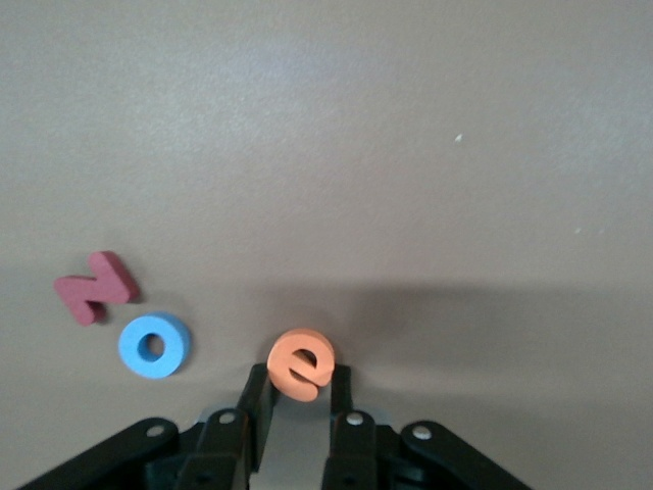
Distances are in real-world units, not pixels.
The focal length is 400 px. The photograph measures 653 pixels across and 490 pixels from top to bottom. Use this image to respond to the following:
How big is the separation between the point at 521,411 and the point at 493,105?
12.1 centimetres

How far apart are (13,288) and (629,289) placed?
0.805 ft

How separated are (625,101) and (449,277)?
0.093 meters

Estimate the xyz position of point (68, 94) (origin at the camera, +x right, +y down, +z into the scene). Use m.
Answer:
(-0.101, -0.059, 0.152)

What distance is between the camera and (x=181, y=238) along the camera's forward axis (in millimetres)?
156

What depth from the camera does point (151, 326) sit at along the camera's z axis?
0.497ft

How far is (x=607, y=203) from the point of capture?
150 millimetres

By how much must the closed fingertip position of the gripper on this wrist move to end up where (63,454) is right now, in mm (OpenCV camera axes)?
(-100, 28, 0)

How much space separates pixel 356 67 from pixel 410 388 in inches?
4.99

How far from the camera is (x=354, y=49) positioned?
5.82 inches

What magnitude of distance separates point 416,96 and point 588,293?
102 mm

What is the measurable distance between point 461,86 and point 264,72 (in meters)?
0.075

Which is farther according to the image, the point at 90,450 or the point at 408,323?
the point at 408,323

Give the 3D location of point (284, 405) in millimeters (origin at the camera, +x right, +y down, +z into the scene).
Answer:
(-18, 65, 160)

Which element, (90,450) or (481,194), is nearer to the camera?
(90,450)

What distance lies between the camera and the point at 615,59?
14.6 cm

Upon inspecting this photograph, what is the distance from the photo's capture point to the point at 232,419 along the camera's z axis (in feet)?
0.385

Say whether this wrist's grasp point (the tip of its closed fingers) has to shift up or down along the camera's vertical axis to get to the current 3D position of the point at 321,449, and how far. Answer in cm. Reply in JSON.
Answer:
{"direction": "down", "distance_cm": 2.4}

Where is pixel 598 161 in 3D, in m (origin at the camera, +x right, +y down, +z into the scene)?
(0.103, -0.032, 0.149)

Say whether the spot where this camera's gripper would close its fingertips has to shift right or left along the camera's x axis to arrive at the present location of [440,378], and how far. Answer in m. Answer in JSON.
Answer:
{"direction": "right", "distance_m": 0.055}

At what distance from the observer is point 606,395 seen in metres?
0.157

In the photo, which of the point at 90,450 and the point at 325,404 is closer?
the point at 90,450

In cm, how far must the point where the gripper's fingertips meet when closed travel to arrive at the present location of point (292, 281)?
4.7

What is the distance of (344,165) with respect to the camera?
0.497 feet

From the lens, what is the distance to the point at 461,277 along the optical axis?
0.505 ft
